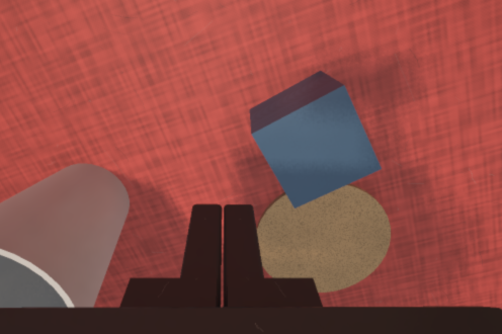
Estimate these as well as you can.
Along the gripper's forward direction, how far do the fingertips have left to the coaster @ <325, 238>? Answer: roughly 0.086 m
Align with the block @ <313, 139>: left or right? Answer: right
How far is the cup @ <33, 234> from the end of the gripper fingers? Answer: roughly 0.085 m
